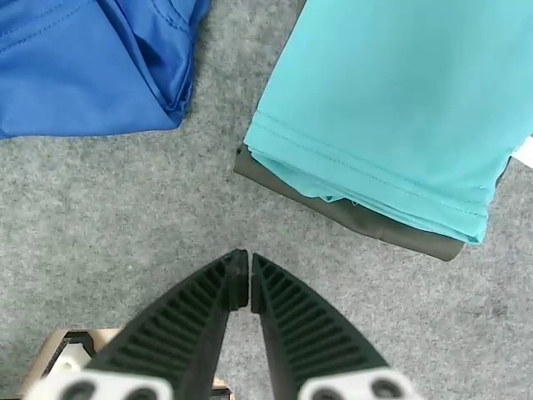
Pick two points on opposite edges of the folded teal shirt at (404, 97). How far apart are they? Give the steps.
Real size ~ 13.4 cm
Opposite edges: (285, 45), (517, 148)
Apparent size = sqrt((517 - 285)**2 + (148 - 45)**2) = 254 px
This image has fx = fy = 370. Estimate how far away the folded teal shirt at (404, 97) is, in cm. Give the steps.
Distance = focal length * real size / apparent size = 370 * 13.4 / 254 = 19.5 cm
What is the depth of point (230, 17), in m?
0.23
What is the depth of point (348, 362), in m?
0.09
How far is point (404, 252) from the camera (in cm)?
27.8
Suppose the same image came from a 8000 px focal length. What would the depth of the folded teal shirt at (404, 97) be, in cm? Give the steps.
Distance = focal length * real size / apparent size = 8000 * 13.4 / 254 = 422.0 cm
